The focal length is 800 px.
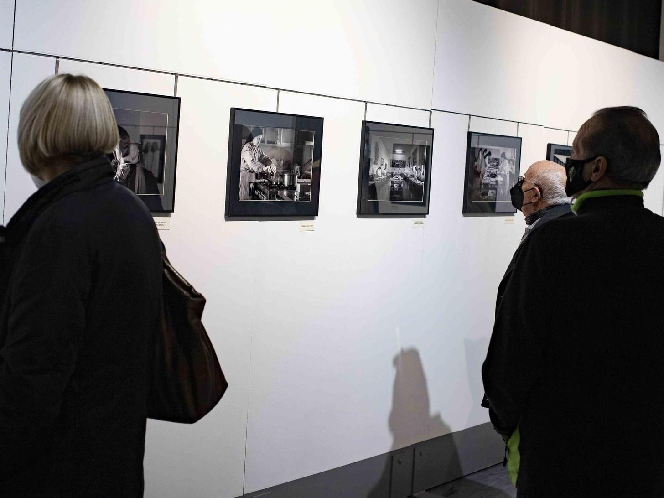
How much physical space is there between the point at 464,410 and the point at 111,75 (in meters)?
3.36

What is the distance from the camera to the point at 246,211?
4021 mm

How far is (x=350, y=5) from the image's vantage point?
4.43m

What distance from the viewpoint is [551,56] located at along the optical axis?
19.6 feet

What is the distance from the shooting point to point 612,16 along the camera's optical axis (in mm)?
7085

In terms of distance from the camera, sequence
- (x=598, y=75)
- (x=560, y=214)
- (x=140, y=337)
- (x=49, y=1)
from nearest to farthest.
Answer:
(x=140, y=337) → (x=49, y=1) → (x=560, y=214) → (x=598, y=75)

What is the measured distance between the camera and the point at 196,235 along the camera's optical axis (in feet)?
12.6

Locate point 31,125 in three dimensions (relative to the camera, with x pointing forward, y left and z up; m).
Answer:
(2.06, 0.75, 0.31)

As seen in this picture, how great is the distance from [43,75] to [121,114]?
1.16 feet

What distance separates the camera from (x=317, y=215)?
440cm

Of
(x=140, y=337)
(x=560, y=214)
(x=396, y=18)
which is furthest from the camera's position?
(x=396, y=18)

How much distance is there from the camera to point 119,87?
11.5 feet

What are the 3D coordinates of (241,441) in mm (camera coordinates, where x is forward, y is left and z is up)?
(4156, 462, -992)

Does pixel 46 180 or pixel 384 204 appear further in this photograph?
pixel 384 204

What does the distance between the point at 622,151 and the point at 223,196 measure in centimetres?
208

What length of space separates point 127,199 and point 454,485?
390 cm

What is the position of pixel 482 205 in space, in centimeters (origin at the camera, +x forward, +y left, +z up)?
(550, -104, 30)

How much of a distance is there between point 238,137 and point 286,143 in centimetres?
31

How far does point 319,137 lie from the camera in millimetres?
4338

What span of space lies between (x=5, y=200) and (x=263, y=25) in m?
1.52

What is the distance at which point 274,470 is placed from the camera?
171 inches

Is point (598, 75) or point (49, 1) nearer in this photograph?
point (49, 1)

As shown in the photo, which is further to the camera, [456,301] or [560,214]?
[456,301]
